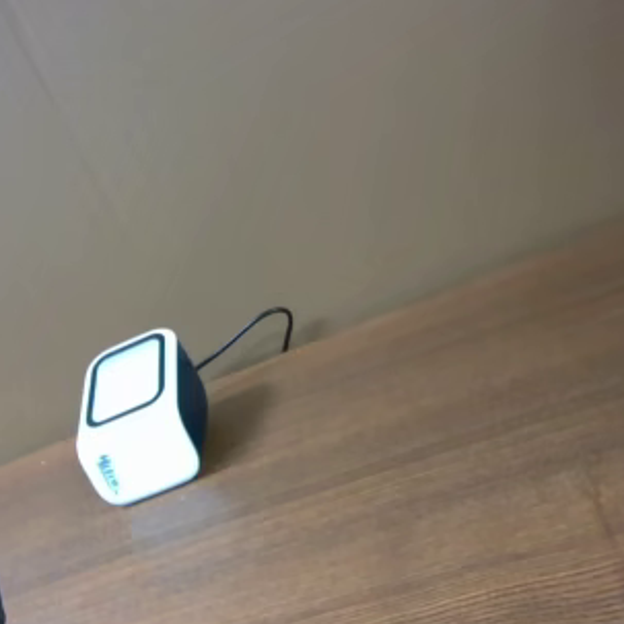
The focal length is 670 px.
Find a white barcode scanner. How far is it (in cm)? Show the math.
Pixel: (145, 392)
Edges: (76, 443), (205, 392)
Apparent size = √((205 − 76)² + (443 − 392)²) = 139 px
True size ≈ 10.9 cm
Depth = focal length × true size ÷ apparent size = 670 × 10.9 ÷ 139 = 52.5 cm
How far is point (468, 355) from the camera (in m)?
0.501
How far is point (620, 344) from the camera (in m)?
0.433
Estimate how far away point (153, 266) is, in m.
0.639
